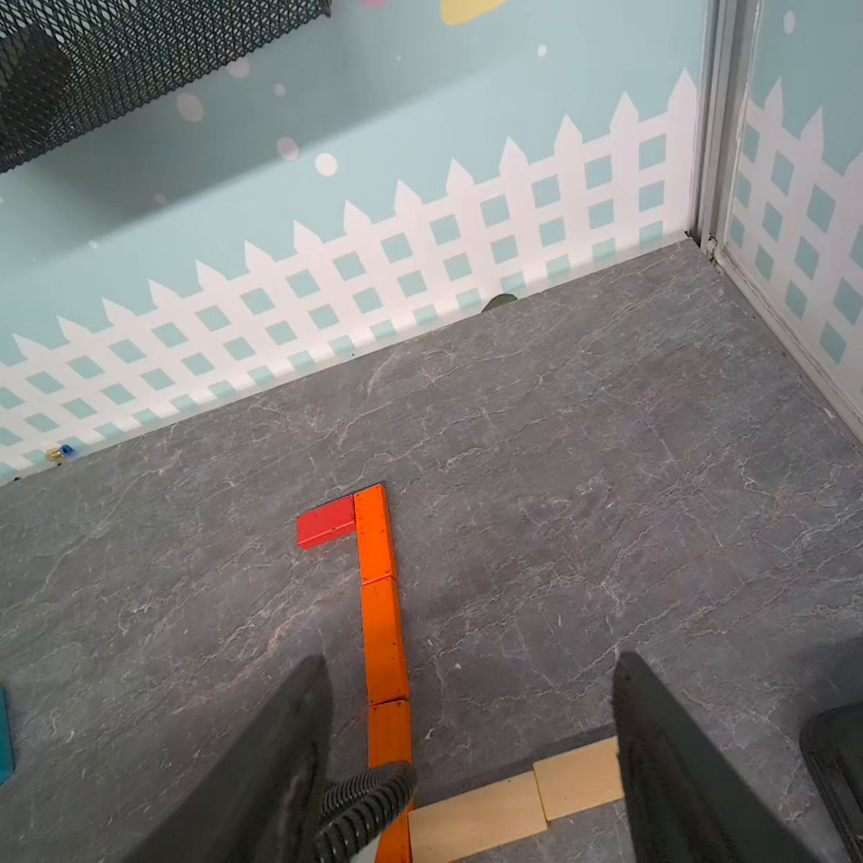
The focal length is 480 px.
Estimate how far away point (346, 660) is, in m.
0.411
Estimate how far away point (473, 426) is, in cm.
51.4
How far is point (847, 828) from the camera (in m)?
0.239
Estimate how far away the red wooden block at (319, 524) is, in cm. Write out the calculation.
Actual size: about 6.3 cm
Edge pixels: (297, 533), (355, 512)
Size in the image = sqrt((355 - 297)^2 + (533 - 512)^2) = 62 px
Distance from the camera = focal length * actual size / size in the image = 480 * 6.3 / 62 = 48.8 cm
